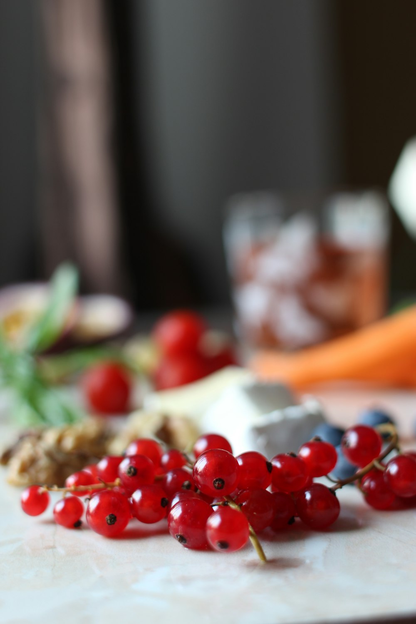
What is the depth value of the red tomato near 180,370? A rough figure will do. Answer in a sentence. The camera is 17 in from the red tomato near 180,370.
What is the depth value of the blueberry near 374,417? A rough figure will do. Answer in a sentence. The camera is 13 in from the blueberry near 374,417.
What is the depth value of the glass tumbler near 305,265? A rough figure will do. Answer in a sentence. The camera is 18 in from the glass tumbler near 305,265.
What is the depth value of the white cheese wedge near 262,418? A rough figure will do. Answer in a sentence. The camera is 13 in from the white cheese wedge near 262,418.
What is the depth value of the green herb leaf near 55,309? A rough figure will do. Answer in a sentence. The camera is 16 in from the green herb leaf near 55,309.
